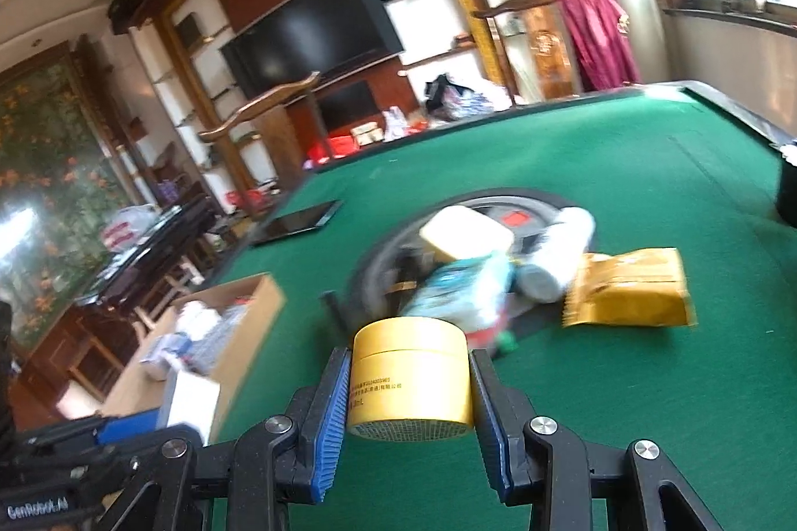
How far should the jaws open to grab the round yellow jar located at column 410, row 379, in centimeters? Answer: The round yellow jar located at column 410, row 379: about 3.6 centimeters.
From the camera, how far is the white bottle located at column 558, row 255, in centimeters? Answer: The white bottle located at column 558, row 255 sits about 21.3 centimeters away.
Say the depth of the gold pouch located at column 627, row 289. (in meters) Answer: Maybe 0.173 meters.
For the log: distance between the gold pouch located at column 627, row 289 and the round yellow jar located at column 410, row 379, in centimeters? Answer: My estimate is 14.6 centimeters.
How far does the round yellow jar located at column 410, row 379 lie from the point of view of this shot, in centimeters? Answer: Roughly 9.6 centimeters.
